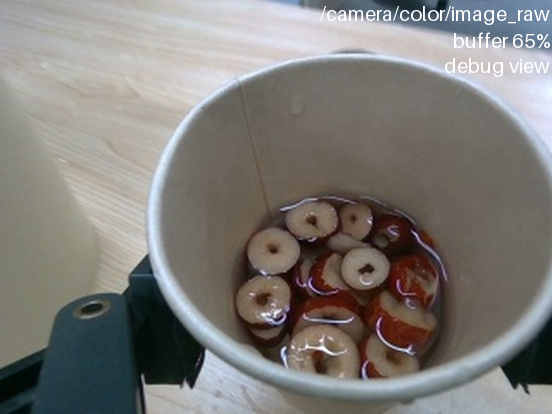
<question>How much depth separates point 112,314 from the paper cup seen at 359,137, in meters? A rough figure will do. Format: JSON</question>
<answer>{"estimate_m": 0.05}</answer>
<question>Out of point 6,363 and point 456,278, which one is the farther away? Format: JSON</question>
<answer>{"estimate": "point 6,363"}</answer>
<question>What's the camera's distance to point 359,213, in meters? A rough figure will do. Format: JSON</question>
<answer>{"estimate_m": 0.13}</answer>
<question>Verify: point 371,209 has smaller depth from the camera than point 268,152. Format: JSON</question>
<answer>{"estimate": false}</answer>
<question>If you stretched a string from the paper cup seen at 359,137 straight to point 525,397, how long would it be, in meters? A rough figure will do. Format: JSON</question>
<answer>{"estimate_m": 0.12}</answer>
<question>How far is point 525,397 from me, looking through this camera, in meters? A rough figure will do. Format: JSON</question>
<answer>{"estimate_m": 0.14}</answer>
